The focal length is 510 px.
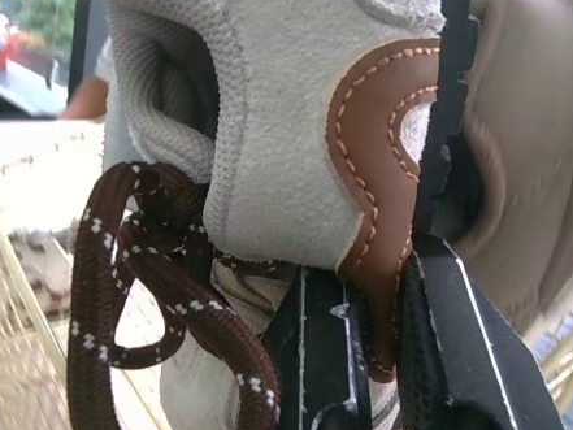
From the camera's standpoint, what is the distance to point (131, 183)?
7.1 cm

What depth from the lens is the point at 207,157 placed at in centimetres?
7.5

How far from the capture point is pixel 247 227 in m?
0.073

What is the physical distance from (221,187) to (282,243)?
1.2 centimetres

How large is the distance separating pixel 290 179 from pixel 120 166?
0.024 metres

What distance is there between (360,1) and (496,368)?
0.161ft

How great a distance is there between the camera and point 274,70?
0.067 m

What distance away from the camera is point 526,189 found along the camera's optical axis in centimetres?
10.0

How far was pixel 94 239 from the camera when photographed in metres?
0.065

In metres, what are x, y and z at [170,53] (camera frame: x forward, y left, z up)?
(0.075, 0.017, 0.024)

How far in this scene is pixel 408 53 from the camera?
66 mm

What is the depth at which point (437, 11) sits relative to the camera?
6.6 cm

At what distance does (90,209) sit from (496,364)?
0.179ft

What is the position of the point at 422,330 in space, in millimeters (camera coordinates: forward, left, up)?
(65, -17, -15)

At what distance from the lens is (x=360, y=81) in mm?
66

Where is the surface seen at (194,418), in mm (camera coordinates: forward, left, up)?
(102, 18, -40)

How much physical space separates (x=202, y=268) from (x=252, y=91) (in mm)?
27
